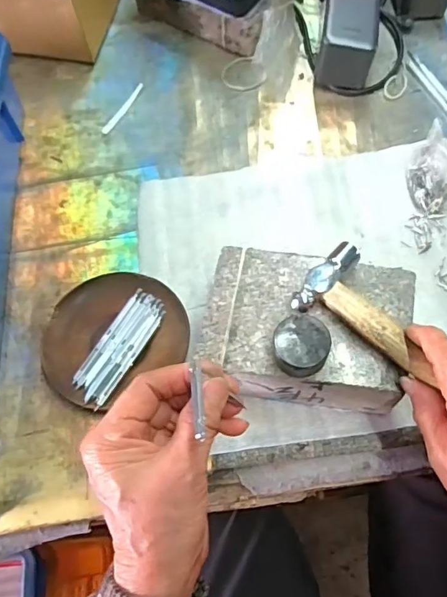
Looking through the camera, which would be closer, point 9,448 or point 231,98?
point 9,448

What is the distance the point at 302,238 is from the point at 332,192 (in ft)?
0.192

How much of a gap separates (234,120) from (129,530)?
1.357ft

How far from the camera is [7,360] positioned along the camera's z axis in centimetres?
41.7

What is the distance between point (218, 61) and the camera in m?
0.551

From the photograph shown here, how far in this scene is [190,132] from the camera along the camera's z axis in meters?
0.515

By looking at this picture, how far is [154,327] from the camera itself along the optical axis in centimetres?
40.3

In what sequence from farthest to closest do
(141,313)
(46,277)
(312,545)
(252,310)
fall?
(312,545) → (46,277) → (141,313) → (252,310)

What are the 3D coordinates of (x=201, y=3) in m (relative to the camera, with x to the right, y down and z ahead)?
(-0.020, -0.297, 0.532)

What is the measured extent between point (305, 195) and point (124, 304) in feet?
0.632

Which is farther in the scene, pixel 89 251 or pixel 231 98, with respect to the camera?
pixel 231 98

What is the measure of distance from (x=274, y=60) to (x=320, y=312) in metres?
0.298

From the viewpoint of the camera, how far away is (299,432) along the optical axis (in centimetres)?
36.2

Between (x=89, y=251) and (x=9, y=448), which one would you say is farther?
(x=89, y=251)

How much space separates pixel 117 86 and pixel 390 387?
42.0 centimetres

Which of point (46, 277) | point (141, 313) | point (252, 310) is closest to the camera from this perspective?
point (252, 310)

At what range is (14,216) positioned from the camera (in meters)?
0.479

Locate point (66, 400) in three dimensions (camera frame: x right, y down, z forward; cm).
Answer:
(-12.1, 8.0, 38.5)

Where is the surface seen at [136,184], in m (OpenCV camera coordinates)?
(-0.080, -0.106, 0.481)

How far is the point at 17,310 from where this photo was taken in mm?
436

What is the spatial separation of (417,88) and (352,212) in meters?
0.178

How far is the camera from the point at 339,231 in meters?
0.447

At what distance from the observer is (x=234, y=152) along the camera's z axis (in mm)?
499
